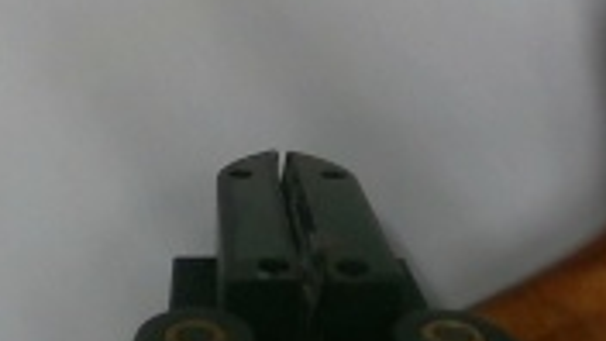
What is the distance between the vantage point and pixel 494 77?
0.422ft

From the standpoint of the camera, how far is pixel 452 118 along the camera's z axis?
125 mm

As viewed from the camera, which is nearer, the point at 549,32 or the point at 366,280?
the point at 366,280

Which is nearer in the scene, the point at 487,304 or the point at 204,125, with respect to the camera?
the point at 487,304

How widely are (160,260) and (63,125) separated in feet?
0.09

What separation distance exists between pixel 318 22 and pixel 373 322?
0.07 meters

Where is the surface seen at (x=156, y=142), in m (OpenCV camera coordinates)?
(-0.023, -0.004, 0.116)

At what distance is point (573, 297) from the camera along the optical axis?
9.0 centimetres

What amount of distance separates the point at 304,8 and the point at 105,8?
33 mm

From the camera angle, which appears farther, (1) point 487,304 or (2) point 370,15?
(2) point 370,15

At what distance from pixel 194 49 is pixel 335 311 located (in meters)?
0.06

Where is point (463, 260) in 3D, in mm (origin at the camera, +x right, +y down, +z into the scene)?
(24, 14, 118)

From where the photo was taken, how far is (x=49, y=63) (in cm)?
11.7

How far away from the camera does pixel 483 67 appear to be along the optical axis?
129 mm

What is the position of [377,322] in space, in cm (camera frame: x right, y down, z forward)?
(0.7, 1.5, 7.4)

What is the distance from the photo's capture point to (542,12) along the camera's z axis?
0.440 feet

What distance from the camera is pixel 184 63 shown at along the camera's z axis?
0.396ft

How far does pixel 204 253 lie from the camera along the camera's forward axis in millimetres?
110

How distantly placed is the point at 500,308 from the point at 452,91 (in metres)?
0.05

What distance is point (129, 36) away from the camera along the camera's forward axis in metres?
0.12
